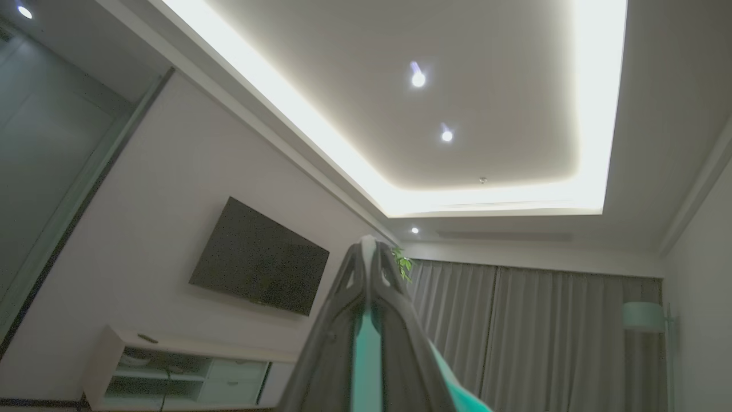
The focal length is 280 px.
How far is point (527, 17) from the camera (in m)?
1.386
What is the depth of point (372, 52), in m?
1.814
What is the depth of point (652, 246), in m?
2.633
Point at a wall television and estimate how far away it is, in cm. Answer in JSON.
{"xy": [257, 257], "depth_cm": 234.1}
